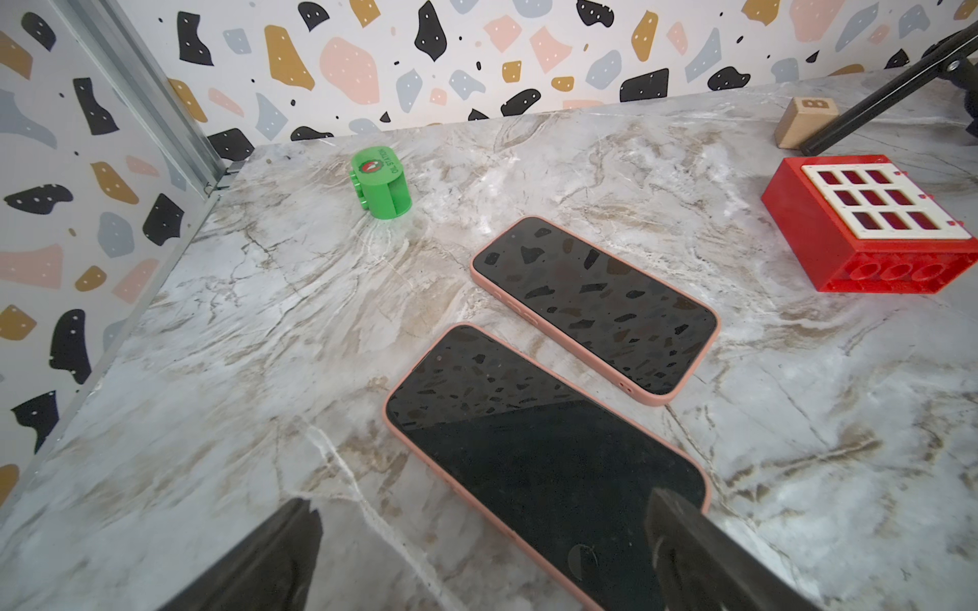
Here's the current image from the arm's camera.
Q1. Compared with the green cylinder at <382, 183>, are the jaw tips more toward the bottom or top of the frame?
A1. bottom

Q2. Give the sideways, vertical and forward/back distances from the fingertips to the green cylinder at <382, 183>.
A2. left 8.0 cm, up 5.4 cm and forward 22.8 cm

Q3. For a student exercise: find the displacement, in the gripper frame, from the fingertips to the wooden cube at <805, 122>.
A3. right 27.8 cm, up 9.6 cm and forward 27.3 cm

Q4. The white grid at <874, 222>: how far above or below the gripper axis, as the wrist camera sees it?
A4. up 4.4 cm

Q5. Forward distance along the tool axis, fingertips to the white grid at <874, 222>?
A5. 14.3 cm

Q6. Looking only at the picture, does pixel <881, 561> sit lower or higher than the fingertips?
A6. lower

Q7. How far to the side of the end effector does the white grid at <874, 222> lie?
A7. right 23.3 cm

